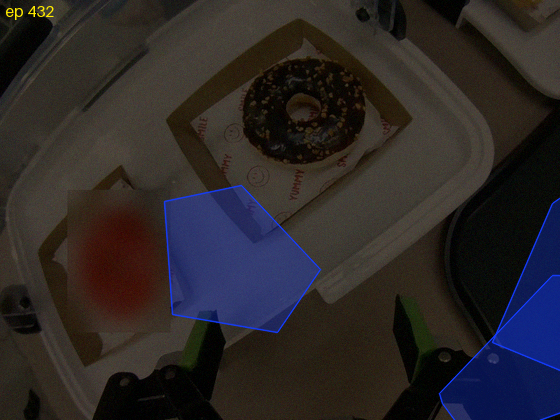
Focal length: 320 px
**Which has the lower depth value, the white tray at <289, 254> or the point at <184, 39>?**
white tray at <289, 254>

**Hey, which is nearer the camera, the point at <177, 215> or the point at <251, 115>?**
point at <251, 115>

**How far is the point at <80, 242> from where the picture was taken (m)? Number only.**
0.244

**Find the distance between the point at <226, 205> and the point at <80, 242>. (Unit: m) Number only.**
0.143

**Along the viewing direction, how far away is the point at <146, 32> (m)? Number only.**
0.266

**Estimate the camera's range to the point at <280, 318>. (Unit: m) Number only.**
0.238

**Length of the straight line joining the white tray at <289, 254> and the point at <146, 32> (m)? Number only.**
0.260

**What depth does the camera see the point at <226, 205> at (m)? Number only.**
0.232

